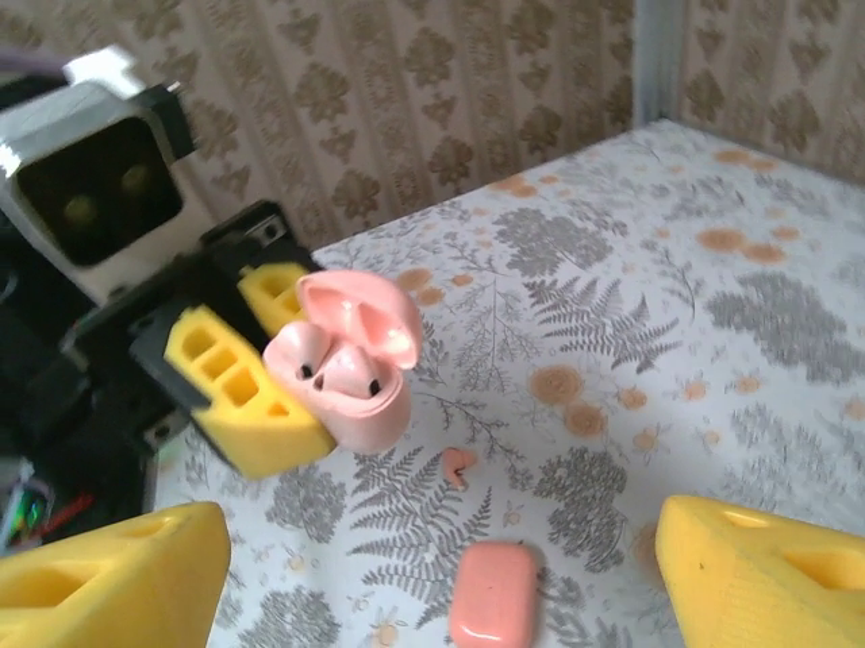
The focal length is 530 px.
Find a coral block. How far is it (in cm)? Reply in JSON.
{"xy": [495, 614], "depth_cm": 27.1}
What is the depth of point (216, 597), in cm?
9.1
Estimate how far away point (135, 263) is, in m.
0.192
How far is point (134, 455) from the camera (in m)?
0.434
